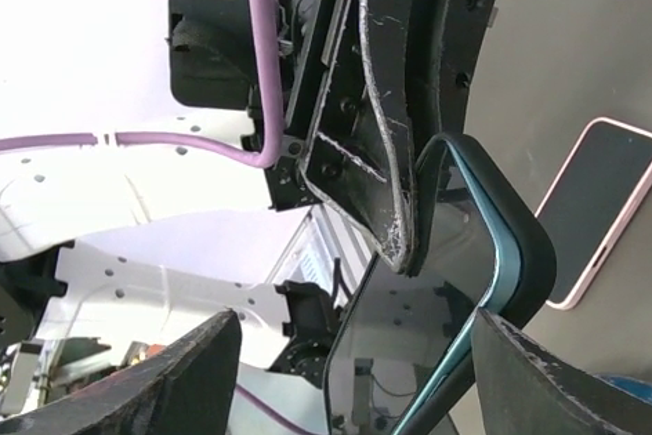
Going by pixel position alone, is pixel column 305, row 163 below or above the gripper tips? Above
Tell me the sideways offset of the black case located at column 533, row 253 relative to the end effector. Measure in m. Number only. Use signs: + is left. -0.046
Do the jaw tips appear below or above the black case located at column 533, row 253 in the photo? Below
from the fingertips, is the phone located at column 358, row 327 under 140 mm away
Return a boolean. True
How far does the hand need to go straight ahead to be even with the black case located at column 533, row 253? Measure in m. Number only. 0.008
